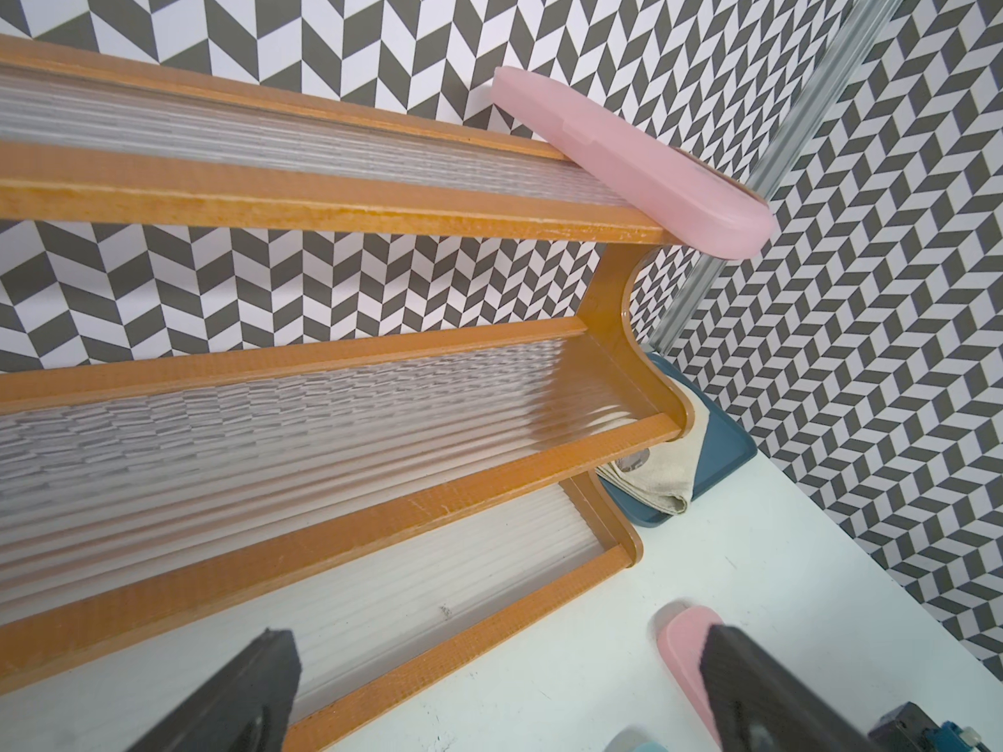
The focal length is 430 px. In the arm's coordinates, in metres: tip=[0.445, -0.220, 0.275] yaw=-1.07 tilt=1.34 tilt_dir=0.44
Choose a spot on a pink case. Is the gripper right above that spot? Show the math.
Pink case: pixel (704, 207)
Spot straight below the gripper: (404, 743)
Gap right in the image ≈ 0.100 m
Gap up in the image ≈ 0.173 m
Image right, in the arm's axes = (cos(yaw), sin(yaw)) = (cos(-1.07), sin(-1.07)) = (0.480, -0.877)
Image up, in the arm's axes = (-sin(yaw), cos(yaw)) = (0.877, 0.480)
Move = gap right * image right + gap up * image up = 0.100 * (0.480, -0.877) + 0.173 * (0.877, 0.480) = (0.200, -0.005) m
Target = tip + move = (0.445, -0.220) + (0.200, -0.005) = (0.645, -0.225) m
Length of the move = sqrt(0.200^2 + (-0.005)^2) = 0.200 m
Lined up (within 0.02 m)? 0.200 >= 0.02, so no
